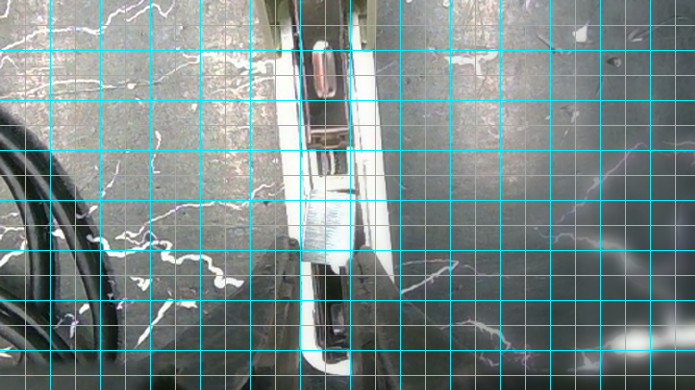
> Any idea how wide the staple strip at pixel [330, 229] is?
12 mm
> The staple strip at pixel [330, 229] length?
18 mm
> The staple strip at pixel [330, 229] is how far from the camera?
146 mm
